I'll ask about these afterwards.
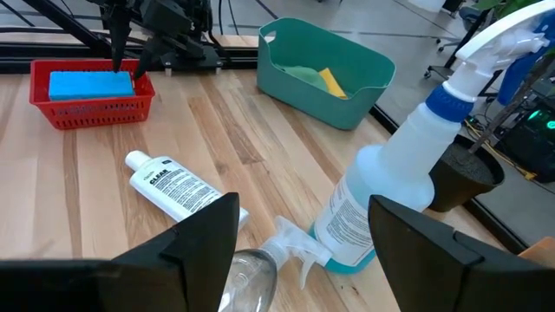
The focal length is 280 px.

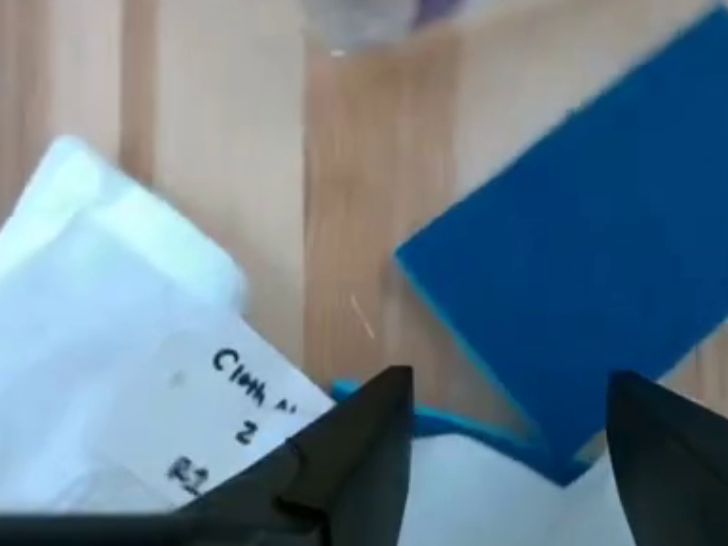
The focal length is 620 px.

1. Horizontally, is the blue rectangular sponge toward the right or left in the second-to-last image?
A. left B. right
A.
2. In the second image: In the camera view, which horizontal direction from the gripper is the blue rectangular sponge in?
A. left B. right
B.
